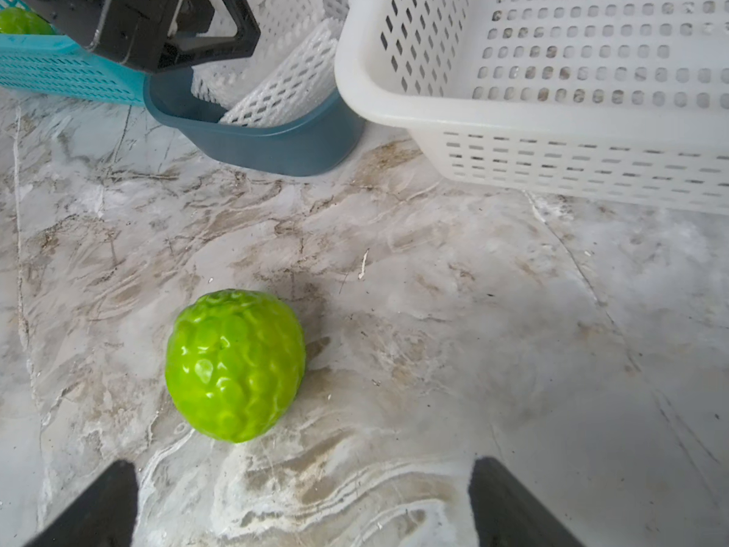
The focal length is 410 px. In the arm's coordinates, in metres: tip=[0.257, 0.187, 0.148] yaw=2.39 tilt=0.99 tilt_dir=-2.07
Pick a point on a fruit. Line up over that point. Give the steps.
Fruit: at (238, 339)
Spot straight below the gripper: (401, 479)
Error right in the picture: about -0.060 m
Error up in the picture: about 0.054 m
Picture right, in the arm's axes = (cos(yaw), sin(yaw)) = (cos(2.39), sin(2.39)) = (-0.731, 0.683)
Picture up, in the arm's axes = (-sin(yaw), cos(yaw)) = (-0.683, -0.731)
Move = error right * picture right + error up * picture up = -0.060 * (-0.731, 0.683) + 0.054 * (-0.683, -0.731) = (0.007, -0.080) m
Target = tip + move = (0.257, 0.187) + (0.007, -0.080) = (0.264, 0.107) m
Distance to move = sqrt(0.007^2 + (-0.080)^2) = 0.080 m
Lined up before the move (within 0.02 m)? 0.080 >= 0.02, so no
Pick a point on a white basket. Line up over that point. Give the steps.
White basket: at (632, 42)
Spot straight below the gripper: (401, 479)
Error right in the picture: about 0.160 m
Error up in the picture: about 0.217 m
Picture right, in the arm's axes = (cos(yaw), sin(yaw)) = (cos(2.39), sin(2.39)) = (-0.731, 0.683)
Picture up, in the arm's axes = (-sin(yaw), cos(yaw)) = (-0.683, -0.731)
Move = error right * picture right + error up * picture up = 0.160 * (-0.731, 0.683) + 0.217 * (-0.683, -0.731) = (-0.265, -0.049) m
Target = tip + move = (0.257, 0.187) + (-0.265, -0.049) = (-0.008, 0.138) m
Distance to move = sqrt((-0.265)^2 + (-0.049)^2) = 0.269 m
Lined up before the move (within 0.02 m)? 0.269 >= 0.02, so no
